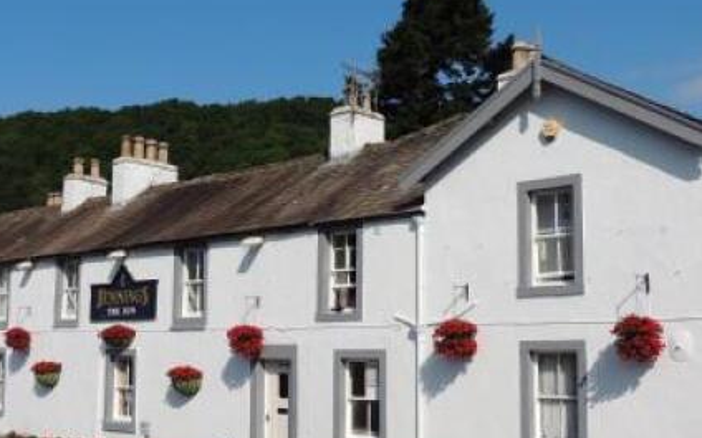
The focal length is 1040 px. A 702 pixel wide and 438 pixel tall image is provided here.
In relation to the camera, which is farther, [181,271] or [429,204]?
[181,271]

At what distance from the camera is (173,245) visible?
23704 mm

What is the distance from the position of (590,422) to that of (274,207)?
30.2 ft

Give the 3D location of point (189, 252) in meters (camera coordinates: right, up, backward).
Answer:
(-3.68, -0.76, -23.53)

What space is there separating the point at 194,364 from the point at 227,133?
5302 cm

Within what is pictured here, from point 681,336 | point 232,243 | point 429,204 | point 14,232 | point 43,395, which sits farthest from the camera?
point 14,232

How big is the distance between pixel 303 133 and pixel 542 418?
170 ft

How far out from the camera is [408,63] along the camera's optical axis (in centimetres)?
5126

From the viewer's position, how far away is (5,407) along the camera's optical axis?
27633 mm

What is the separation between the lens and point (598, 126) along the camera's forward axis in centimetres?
1681

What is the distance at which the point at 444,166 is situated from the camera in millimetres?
18778

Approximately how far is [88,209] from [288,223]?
1195 centimetres

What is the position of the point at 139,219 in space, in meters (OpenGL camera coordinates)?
(-5.52, 0.00, -26.93)

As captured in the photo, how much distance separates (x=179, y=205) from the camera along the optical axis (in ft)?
87.3

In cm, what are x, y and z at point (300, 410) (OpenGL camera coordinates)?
(-99, -378, -2032)

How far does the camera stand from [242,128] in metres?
75.2

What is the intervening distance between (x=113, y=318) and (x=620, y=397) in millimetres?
13393

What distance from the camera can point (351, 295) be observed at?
20.2 meters

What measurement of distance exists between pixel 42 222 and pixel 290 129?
128 feet

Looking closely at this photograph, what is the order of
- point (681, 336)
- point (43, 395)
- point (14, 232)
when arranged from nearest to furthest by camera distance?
point (681, 336)
point (43, 395)
point (14, 232)

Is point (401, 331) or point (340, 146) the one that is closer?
point (401, 331)

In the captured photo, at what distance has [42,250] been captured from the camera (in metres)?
27.9

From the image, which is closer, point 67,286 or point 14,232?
point 67,286
